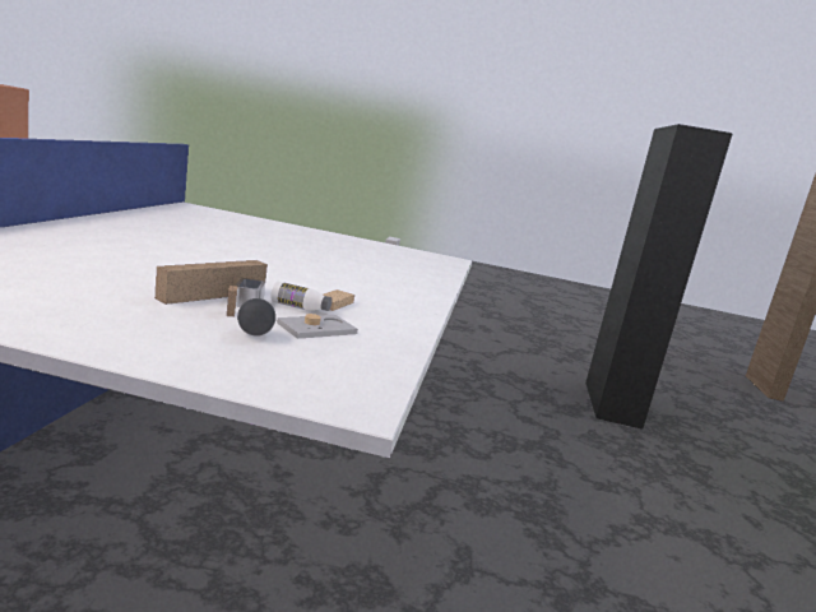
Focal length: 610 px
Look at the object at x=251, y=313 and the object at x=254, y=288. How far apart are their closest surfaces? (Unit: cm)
11.5 cm

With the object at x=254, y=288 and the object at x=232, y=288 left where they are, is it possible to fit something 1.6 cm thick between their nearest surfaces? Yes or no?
yes

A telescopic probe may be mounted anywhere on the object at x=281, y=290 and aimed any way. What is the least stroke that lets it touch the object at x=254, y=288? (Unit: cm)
1.6 cm

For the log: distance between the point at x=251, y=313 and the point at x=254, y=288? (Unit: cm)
25.0 cm

